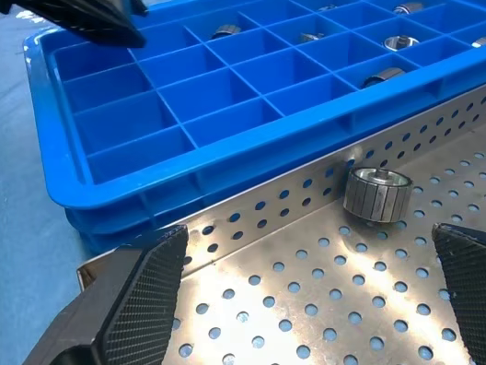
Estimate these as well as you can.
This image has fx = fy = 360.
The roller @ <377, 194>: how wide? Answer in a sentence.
That'd be about 3.6 centimeters.
